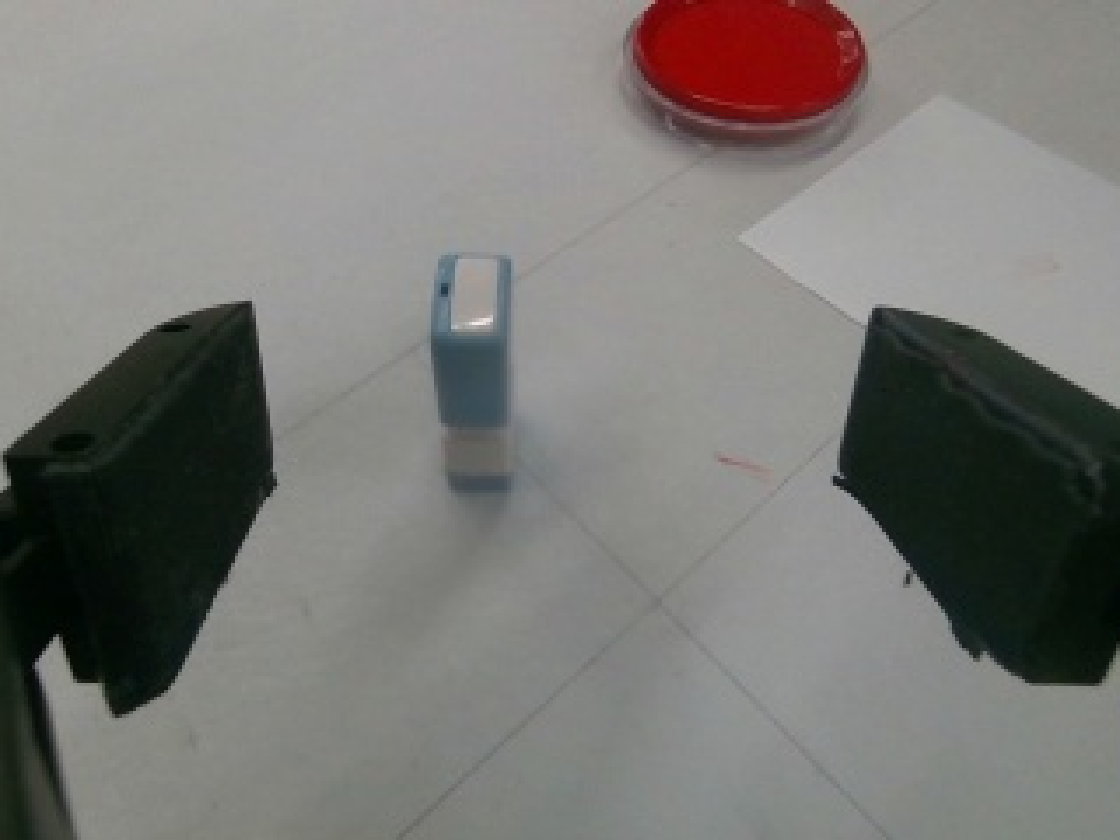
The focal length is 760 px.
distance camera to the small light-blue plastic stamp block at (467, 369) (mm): 141
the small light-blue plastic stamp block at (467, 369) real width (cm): 1.4
